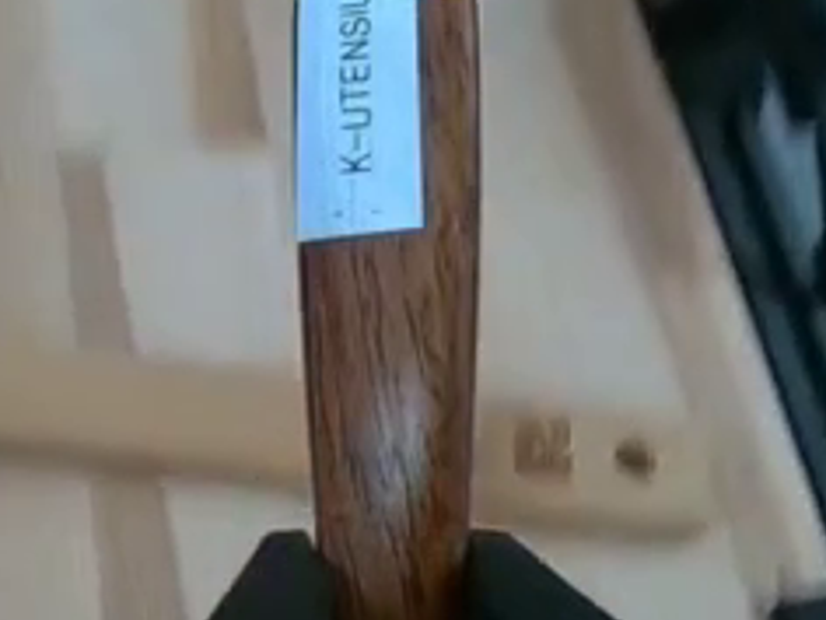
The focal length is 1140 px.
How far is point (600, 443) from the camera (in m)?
0.22
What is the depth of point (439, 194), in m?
0.11
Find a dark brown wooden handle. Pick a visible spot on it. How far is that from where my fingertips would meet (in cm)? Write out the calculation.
Where the fingertips would meet: at (427, 590), depth ≈ 11.0 cm
Dark brown wooden handle: at (390, 288), depth ≈ 10.4 cm
Ahead = object depth - fingertip depth = 10.4 - 11.0 = -0.6 cm
Right of the fingertips ≈ -0.4 cm
Down from the fingertips ≈ -2.9 cm
Distance = √(ahead² + right² + down²) = √((-0.6)² + (-0.4)² + (-2.9)²) = 3.0 cm
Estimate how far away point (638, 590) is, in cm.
21.5
